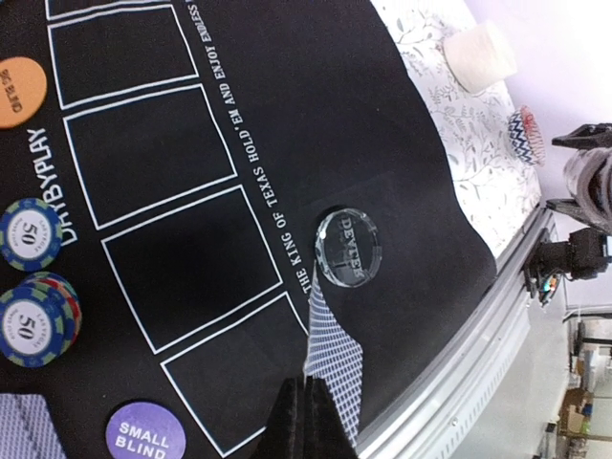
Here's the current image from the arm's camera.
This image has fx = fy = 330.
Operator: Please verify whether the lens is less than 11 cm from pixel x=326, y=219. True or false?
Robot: False.
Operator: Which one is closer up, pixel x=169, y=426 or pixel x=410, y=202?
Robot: pixel x=169, y=426
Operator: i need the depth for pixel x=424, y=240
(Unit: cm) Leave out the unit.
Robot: 30.4
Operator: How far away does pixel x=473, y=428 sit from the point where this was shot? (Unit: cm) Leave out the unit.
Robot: 33.3
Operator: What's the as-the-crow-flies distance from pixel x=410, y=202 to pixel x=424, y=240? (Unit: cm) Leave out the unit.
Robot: 4.0
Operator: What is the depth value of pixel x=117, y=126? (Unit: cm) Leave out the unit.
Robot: 16.8
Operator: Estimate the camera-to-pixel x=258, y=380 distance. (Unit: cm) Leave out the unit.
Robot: 19.1
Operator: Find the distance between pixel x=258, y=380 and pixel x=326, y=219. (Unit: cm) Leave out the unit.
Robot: 12.4
